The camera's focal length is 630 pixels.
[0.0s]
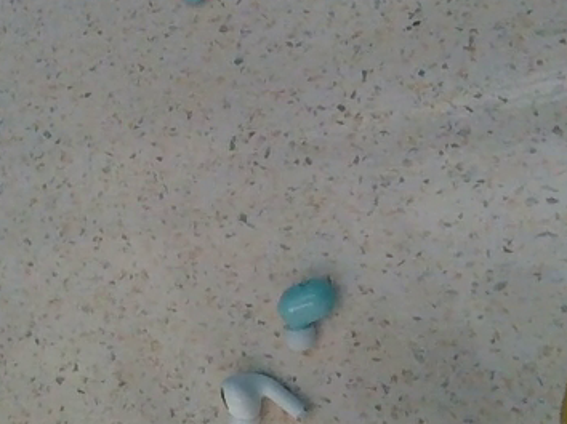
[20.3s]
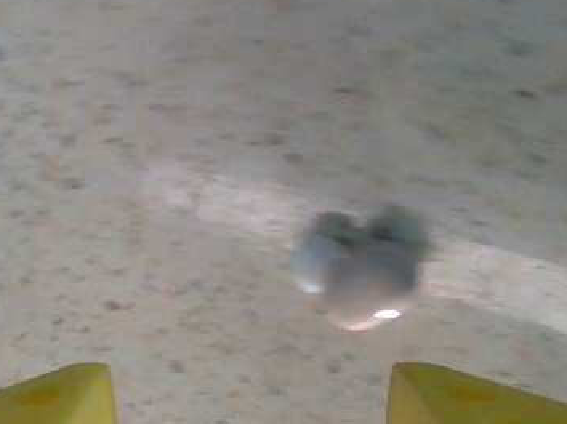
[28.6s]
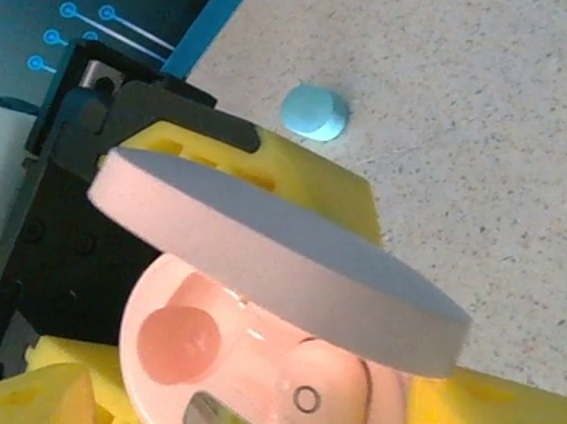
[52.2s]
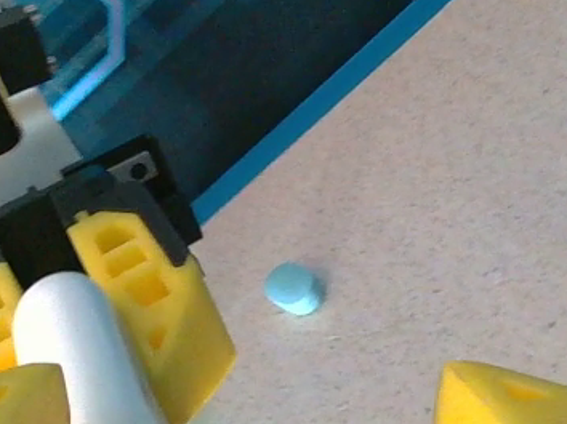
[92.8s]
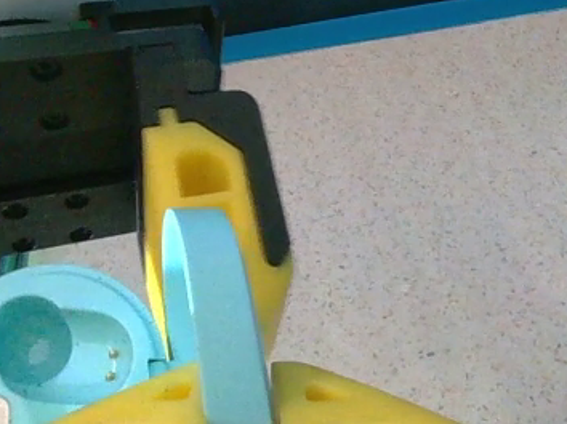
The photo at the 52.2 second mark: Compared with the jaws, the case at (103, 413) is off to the left.
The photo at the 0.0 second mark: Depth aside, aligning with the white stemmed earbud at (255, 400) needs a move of 0 cm right and 11 cm down.
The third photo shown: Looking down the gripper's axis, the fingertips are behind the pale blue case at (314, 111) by 40 cm.
